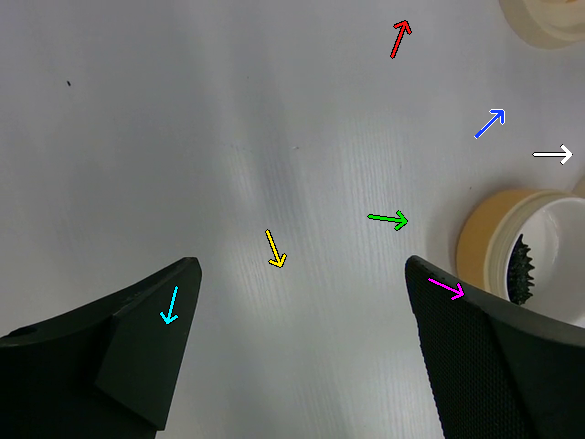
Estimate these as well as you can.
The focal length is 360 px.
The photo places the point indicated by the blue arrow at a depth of 11.8 inches.
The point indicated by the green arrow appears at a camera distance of 11.5 inches.
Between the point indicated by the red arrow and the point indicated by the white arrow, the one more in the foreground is the point indicated by the red arrow.
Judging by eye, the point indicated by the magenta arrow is 3.9 inches from the camera.
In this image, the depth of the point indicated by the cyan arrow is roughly 4.5 inches.
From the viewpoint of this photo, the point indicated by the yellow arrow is 10.7 inches away.
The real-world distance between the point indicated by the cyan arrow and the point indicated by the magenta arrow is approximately 3.6 inches.
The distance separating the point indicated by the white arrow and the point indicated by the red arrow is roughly 7.9 inches.
